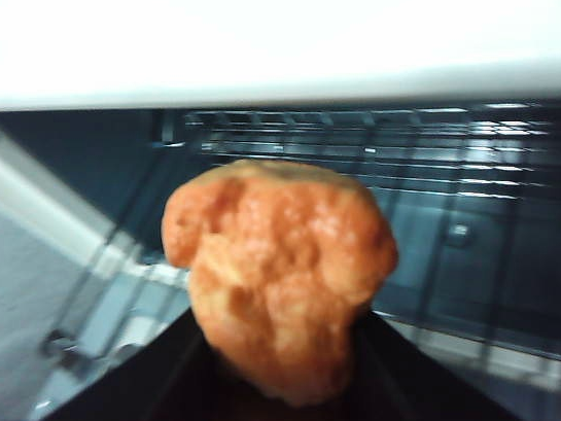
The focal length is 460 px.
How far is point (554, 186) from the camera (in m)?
0.23
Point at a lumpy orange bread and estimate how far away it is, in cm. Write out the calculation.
Position in the image: (286, 245)
Edges: (162, 228), (365, 309)
Apparent size = √((365 - 162)² + (309 - 228)²) = 219 px
Real size ≈ 4.3 cm
Depth = focal length · real size / apparent size = 460 · 4.3 / 219 = 9.0 cm
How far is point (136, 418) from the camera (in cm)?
6.8
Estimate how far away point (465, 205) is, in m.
0.24
